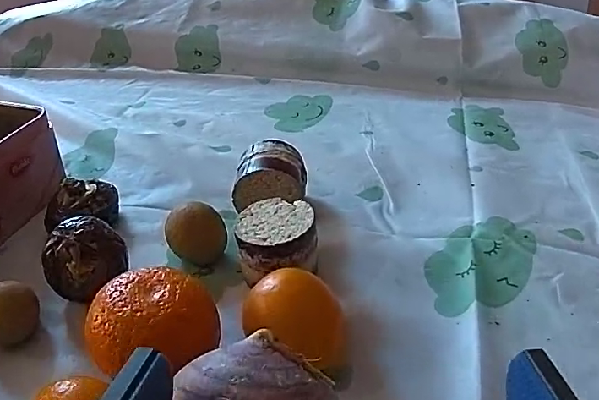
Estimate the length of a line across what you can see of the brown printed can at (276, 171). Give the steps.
True size: about 3.3 cm
Edges: (235, 180), (304, 165)
Size in the image = sqrt((304 - 235)^2 + (180 - 165)^2) = 71 px
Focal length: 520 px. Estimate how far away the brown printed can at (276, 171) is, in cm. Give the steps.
Distance from the camera = focal length * true size / size in the image = 520 * 3.3 / 71 = 24.2 cm
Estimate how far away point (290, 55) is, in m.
0.402
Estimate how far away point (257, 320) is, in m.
0.168
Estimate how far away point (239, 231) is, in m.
0.199
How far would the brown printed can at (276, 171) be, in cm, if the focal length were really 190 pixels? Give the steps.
Distance from the camera = focal length * true size / size in the image = 190 * 3.3 / 71 = 8.8 cm
